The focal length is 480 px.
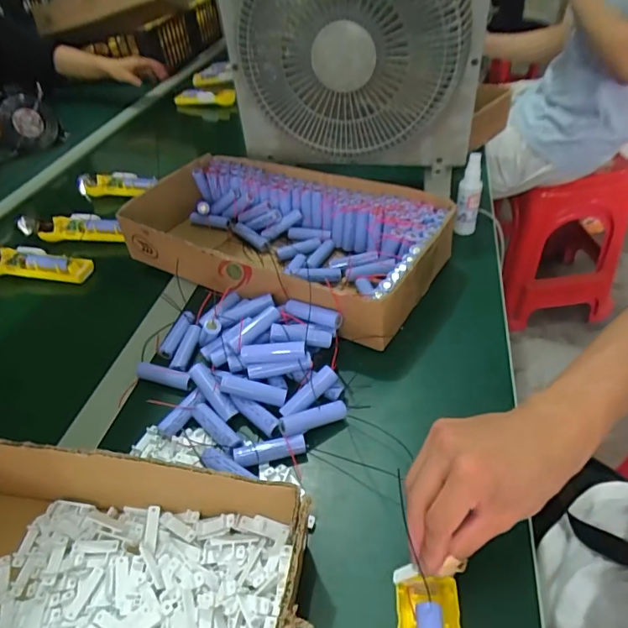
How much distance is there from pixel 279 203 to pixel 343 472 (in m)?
0.407

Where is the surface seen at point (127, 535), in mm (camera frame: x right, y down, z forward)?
(-151, 179, 389)

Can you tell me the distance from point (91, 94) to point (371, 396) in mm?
1397

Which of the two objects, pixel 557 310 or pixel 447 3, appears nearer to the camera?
pixel 447 3

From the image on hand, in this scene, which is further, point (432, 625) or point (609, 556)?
point (609, 556)

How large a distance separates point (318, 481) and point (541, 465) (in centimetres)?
19.0

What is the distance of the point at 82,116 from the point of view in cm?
151.3

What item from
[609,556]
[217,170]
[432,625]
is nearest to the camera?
[432,625]

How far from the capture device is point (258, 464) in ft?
1.430

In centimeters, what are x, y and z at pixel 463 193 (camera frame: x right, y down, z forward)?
(21.1, -17.1, 68.3)

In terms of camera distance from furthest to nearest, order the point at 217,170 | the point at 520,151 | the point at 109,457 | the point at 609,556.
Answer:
the point at 520,151
the point at 217,170
the point at 609,556
the point at 109,457

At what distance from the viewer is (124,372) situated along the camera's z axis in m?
0.584

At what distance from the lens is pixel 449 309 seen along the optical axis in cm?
58.6

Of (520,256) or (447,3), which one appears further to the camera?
(520,256)

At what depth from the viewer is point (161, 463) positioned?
35.8cm

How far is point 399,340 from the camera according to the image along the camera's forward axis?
55.6cm

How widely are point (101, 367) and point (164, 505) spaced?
1.340 feet

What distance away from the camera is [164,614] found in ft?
1.109

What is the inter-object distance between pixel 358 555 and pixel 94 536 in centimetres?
21.4

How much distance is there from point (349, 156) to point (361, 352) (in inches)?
14.88

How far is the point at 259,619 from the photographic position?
326 mm

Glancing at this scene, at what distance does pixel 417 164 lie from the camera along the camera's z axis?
81.0 cm

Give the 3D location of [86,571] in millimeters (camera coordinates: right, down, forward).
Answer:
(-177, 201, 376)
